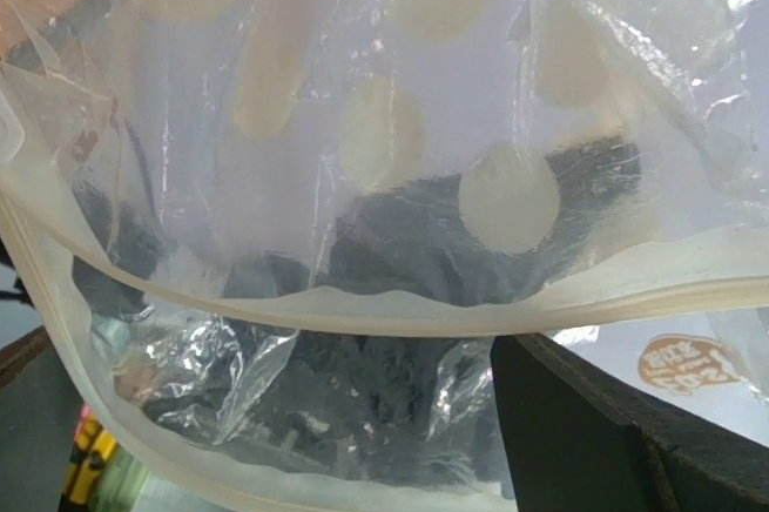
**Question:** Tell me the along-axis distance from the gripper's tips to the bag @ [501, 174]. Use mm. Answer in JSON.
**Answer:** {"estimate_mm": 15}

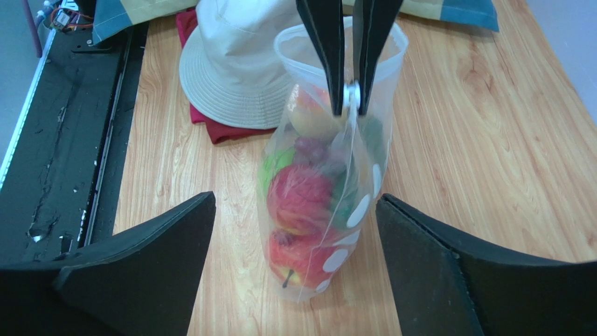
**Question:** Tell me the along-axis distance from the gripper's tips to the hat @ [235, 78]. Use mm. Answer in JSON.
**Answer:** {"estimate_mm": 240}

